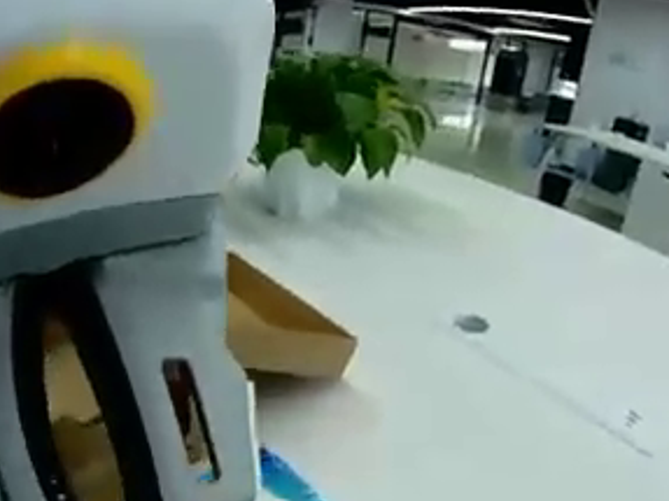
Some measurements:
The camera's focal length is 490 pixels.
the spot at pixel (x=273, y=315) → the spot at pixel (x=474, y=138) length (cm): 542.7
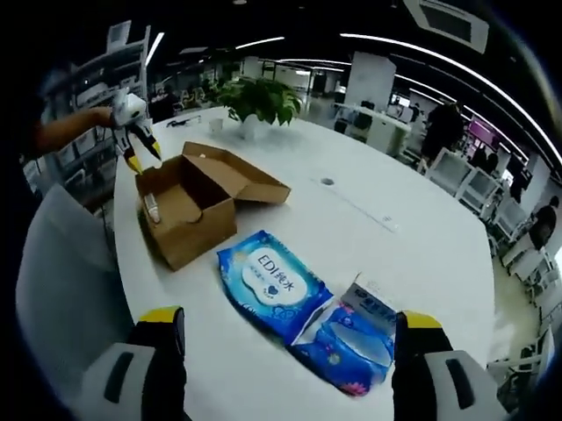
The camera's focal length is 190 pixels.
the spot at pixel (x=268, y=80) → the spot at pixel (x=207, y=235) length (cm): 68.1
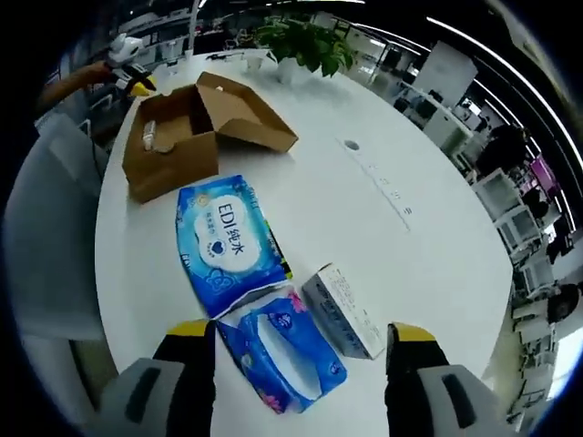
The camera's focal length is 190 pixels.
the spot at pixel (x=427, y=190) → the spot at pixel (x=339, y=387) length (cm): 50.6
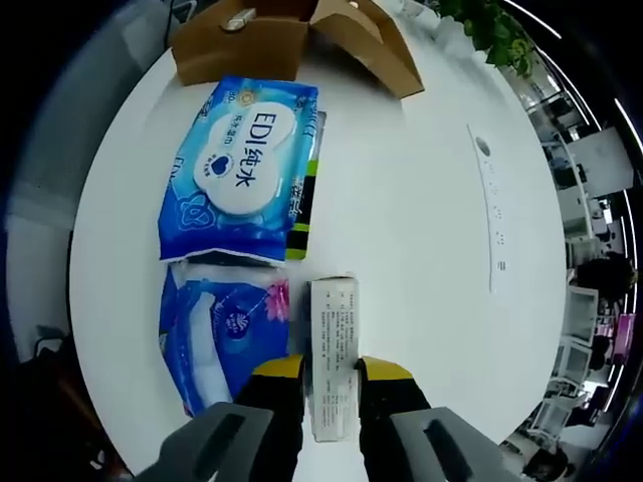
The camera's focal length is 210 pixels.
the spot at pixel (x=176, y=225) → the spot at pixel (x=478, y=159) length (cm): 40.2
